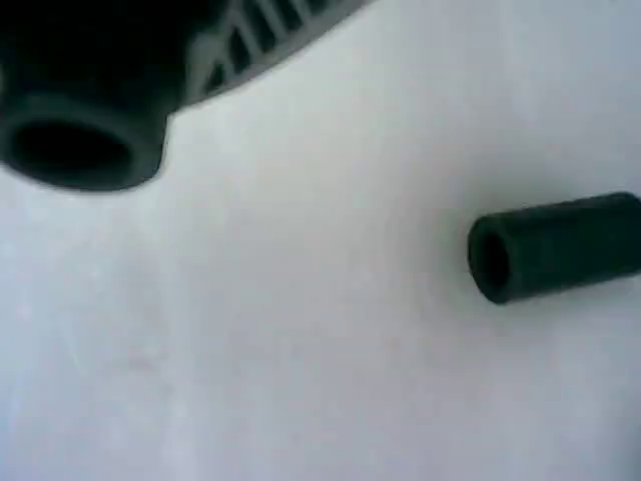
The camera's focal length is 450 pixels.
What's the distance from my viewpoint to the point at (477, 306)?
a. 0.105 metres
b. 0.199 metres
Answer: b. 0.199 metres
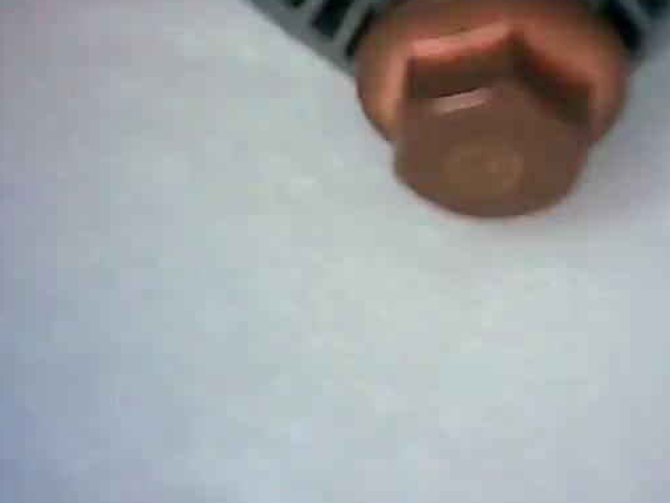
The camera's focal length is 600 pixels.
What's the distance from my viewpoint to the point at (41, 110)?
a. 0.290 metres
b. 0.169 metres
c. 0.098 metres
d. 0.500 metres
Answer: c. 0.098 metres
